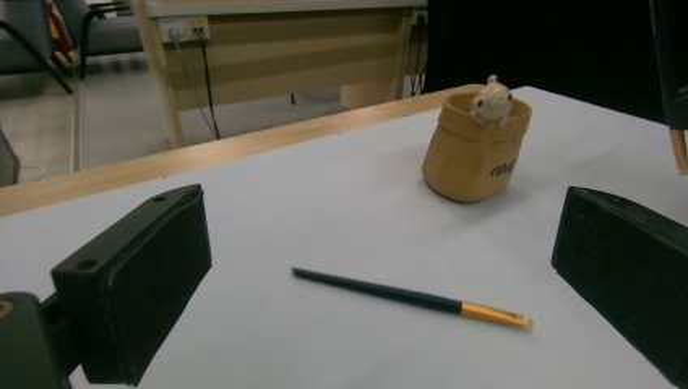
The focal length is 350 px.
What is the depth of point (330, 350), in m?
0.190
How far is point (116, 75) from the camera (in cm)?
303.1
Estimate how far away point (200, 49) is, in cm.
136.7
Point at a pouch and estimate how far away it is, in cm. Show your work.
Position in the image: (474, 149)
Edge pixels: (456, 202), (497, 80)
Size in the image = sqrt((497 - 456)^2 + (202 - 80)^2) = 129 px
True size: about 10.3 cm
Depth = focal length * true size / size in the image = 350 * 10.3 / 129 = 27.9 cm
